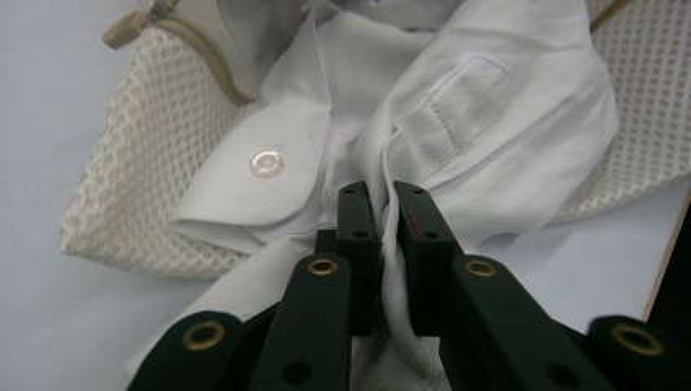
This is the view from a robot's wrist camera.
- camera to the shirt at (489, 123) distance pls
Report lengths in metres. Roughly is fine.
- 0.11 metres.
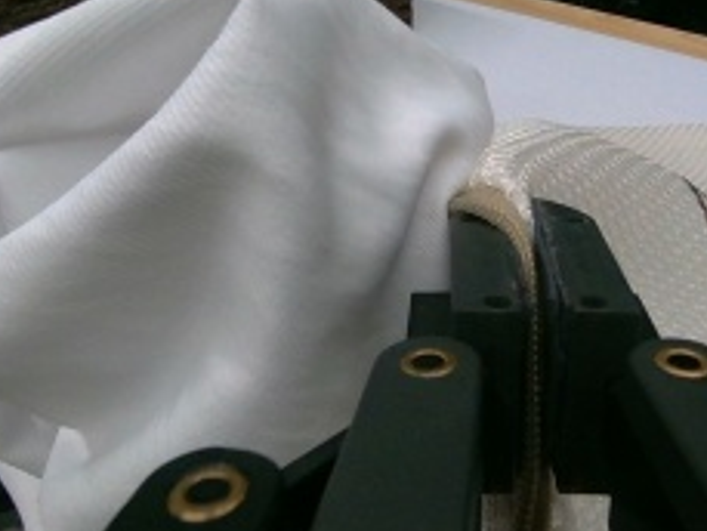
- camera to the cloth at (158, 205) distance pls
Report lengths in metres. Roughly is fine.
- 0.10 metres.
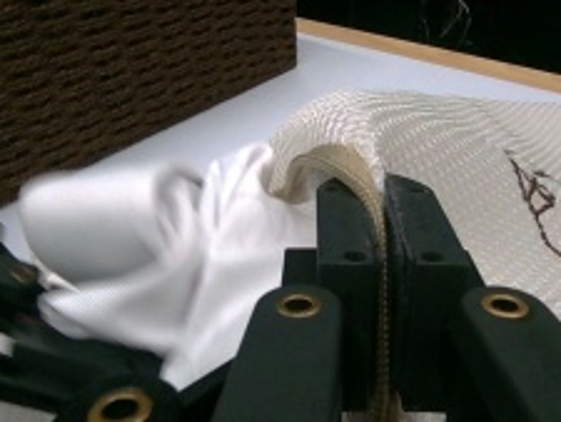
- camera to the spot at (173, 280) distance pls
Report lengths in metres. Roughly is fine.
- 0.15 metres.
